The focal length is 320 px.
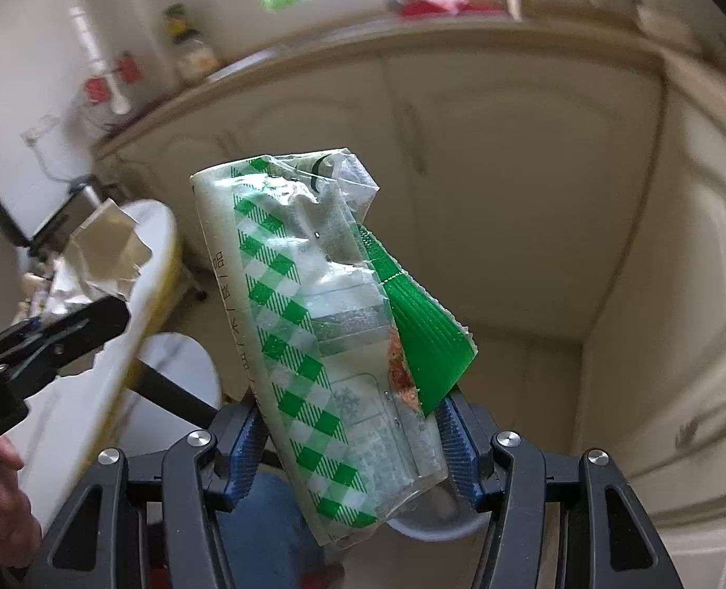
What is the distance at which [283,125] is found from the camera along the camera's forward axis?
558mm

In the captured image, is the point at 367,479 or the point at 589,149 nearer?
the point at 367,479

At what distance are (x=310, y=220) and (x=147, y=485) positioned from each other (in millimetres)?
92

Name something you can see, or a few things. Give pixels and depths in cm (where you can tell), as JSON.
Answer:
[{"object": "stool", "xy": [182, 371], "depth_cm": 49.2}, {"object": "paper", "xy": [103, 256]}]

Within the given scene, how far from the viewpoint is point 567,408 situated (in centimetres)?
69.0

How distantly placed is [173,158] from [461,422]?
99.7 cm

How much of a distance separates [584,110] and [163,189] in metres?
1.177

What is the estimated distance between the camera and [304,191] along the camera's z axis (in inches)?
4.10

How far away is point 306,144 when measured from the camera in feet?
1.908

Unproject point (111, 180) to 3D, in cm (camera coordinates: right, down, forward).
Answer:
(-92.6, -42.8, 86.8)

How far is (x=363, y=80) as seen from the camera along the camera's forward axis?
0.430m

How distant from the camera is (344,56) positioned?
0.400 metres

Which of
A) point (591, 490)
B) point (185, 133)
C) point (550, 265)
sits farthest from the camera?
point (185, 133)

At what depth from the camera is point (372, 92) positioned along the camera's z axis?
44.4 cm

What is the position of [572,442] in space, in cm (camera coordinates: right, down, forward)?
(53.1, 36.9, 62.4)

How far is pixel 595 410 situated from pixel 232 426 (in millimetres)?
733

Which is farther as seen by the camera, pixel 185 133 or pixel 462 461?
pixel 185 133

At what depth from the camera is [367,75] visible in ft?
1.372
